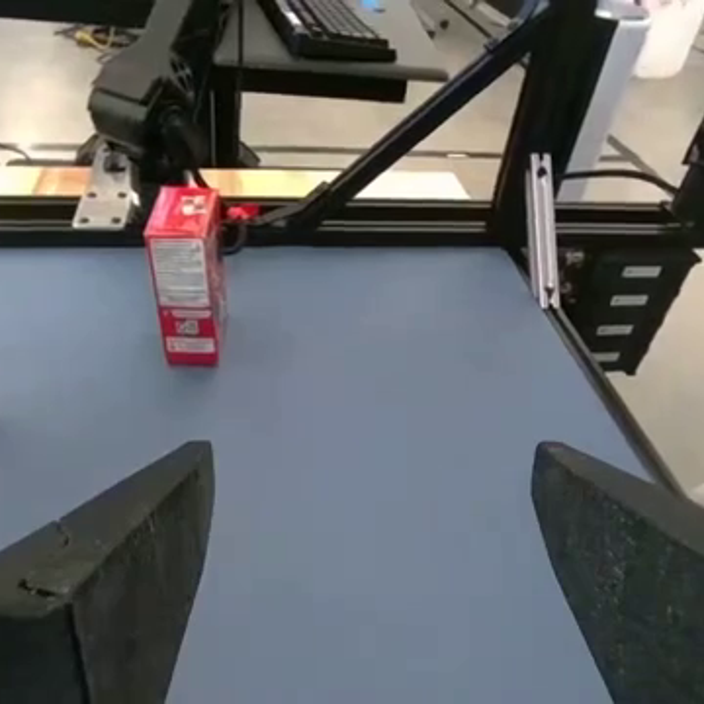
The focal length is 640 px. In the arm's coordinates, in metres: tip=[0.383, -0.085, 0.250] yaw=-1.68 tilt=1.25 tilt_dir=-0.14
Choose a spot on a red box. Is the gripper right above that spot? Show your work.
Red box: pixel (184, 221)
Going straight down, the gripper lands: below the image
Gap right in the image ~ -0.091 m
Gap up in the image ~ 0.321 m
Image right, in the arm's axes = (cos(yaw), sin(yaw)) = (cos(-1.68), sin(-1.68)) = (-0.109, -0.994)
Image up, in the arm's axes = (-sin(yaw), cos(yaw)) = (0.994, -0.109)
Move = gap right * image right + gap up * image up = -0.091 * (-0.109, -0.994) + 0.321 * (0.994, -0.109) = (0.329, 0.055) m
Goal = tip + move = (0.383, -0.085) + (0.329, 0.055) = (0.712, -0.030) m
Length of the move = sqrt(0.329**2 + 0.055**2) = 0.334 m
Lined up (within 0.02 m)? 0.334 >= 0.02, so no
